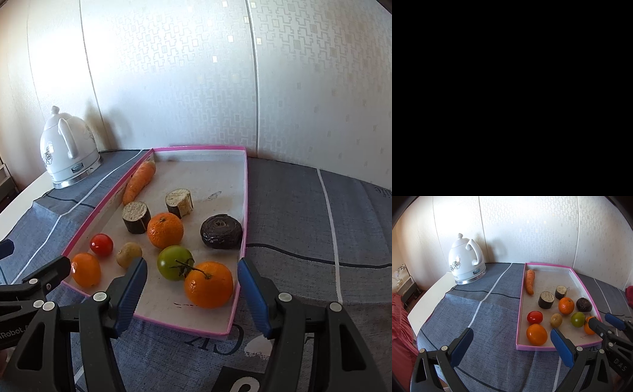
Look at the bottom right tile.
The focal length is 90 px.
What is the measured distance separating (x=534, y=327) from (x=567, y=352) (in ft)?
0.270

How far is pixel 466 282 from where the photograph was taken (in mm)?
318

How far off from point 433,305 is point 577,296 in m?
0.492

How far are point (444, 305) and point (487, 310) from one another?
0.167 meters

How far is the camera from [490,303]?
221 mm

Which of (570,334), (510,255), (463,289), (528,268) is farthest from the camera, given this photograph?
(510,255)

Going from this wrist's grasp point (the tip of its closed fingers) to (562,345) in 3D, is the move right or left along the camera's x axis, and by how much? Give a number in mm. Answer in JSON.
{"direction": "right", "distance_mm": 50}

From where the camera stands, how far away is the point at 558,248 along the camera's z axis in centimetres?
28.1

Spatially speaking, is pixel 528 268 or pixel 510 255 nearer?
pixel 528 268

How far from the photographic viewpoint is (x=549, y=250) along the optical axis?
0.991 ft

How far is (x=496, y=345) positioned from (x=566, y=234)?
403 mm

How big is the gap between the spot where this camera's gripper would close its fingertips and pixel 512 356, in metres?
0.060

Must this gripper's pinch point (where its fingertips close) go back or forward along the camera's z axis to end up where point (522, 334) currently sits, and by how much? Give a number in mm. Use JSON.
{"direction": "forward", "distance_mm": 35}

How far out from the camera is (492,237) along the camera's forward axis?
1.080ft

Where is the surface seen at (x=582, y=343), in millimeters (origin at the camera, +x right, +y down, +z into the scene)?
(141, 85, 131)

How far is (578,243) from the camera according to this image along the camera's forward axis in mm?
231

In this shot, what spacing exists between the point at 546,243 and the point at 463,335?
0.375 m

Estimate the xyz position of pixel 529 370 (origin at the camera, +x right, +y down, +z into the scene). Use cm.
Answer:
(2.8, 11.3, 11.7)

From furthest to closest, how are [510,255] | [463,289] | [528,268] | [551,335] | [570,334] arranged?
[510,255] > [528,268] > [463,289] > [570,334] > [551,335]

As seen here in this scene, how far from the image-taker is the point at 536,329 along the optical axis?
0.140m

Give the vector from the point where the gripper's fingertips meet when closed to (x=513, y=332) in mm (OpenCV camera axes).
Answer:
(3, 25, 42)

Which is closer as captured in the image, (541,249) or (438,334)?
(438,334)

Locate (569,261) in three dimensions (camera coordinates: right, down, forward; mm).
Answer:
(234, -163, 298)

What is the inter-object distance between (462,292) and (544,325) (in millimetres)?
262

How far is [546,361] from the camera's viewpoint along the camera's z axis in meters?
0.125

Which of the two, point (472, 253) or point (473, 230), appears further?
point (473, 230)

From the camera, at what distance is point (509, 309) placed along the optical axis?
21.1 centimetres
